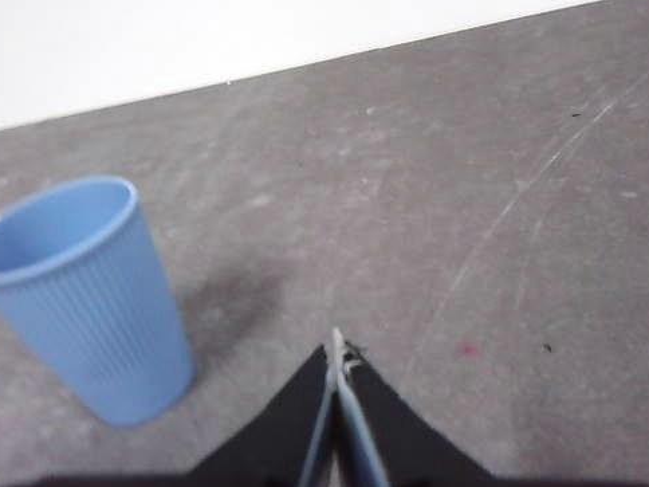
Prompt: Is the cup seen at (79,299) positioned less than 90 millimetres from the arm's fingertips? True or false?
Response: False

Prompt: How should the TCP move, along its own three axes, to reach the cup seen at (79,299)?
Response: Left 109 millimetres, down 43 millimetres, forward 117 millimetres

